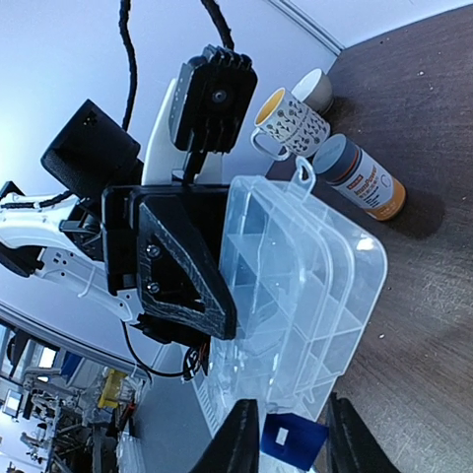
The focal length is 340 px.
* **wrist-cam fingertip alignment to the labelled bottle at (342, 162):** Right 2.1 inches, then up 0.9 inches
* **forward reach from fingertips to the labelled bottle at (342, 162):** 10.4 inches
